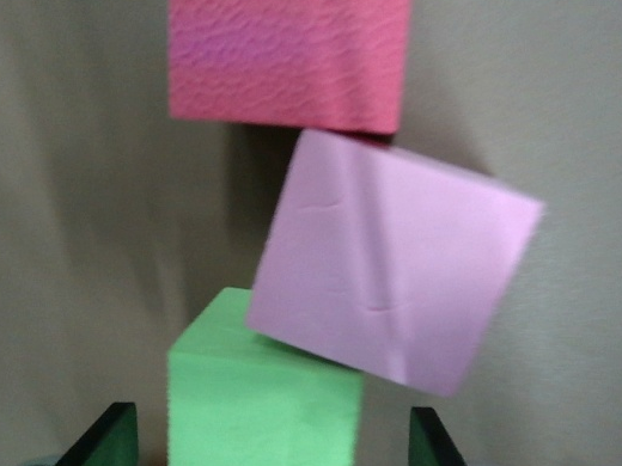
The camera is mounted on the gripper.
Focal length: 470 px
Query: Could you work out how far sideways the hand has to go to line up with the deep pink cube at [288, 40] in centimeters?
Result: 0.7 centimetres to the right
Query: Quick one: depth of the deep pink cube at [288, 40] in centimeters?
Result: 11.4 centimetres
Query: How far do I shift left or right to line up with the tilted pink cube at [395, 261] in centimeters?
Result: 3.5 centimetres to the right
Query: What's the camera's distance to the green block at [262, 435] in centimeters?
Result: 14.4 centimetres
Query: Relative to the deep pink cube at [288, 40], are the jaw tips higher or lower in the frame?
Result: lower
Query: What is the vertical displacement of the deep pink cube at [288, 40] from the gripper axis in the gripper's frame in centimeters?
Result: 11.9 centimetres up
